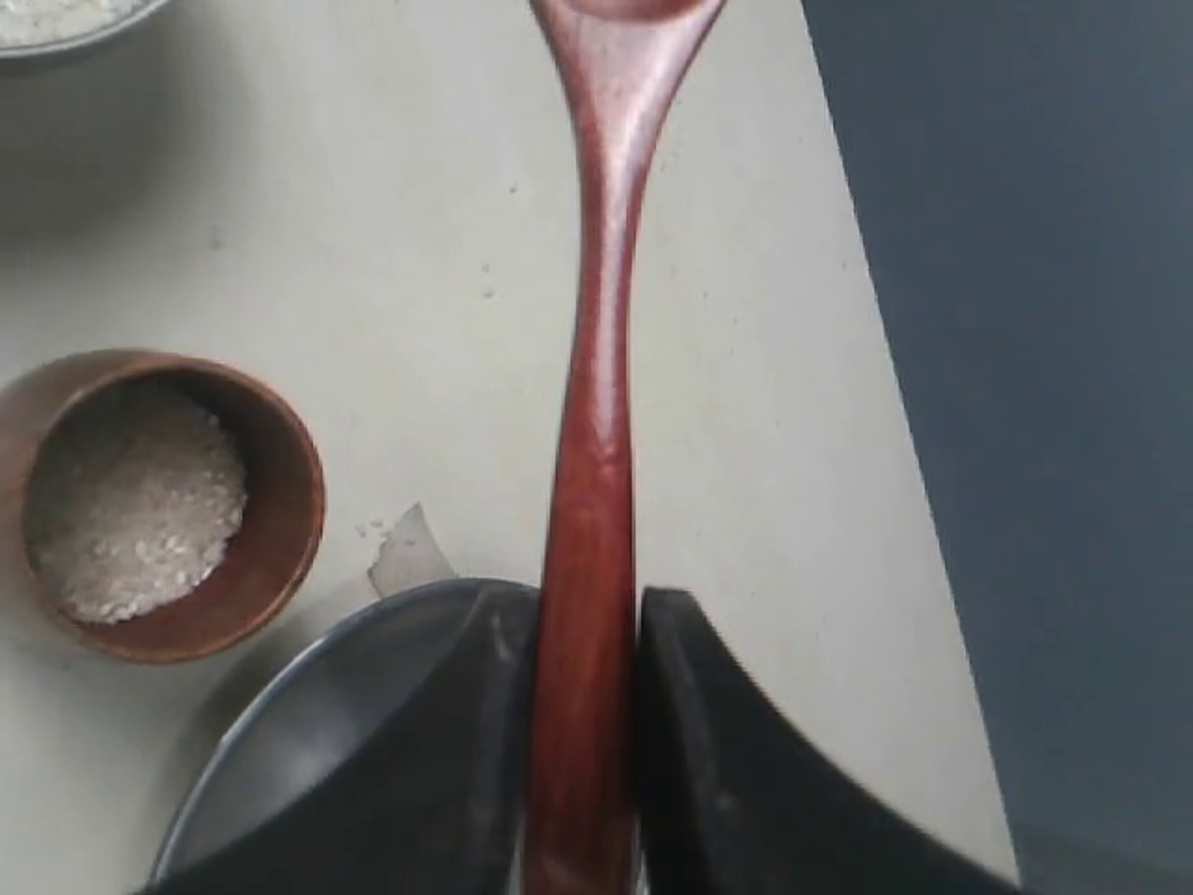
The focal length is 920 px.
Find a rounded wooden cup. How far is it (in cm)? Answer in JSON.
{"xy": [263, 569], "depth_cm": 23.0}
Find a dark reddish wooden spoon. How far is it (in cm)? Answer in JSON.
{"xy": [623, 51], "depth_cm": 11.6}
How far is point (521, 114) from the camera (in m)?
0.372
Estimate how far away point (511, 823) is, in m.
0.090
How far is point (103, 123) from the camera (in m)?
0.267
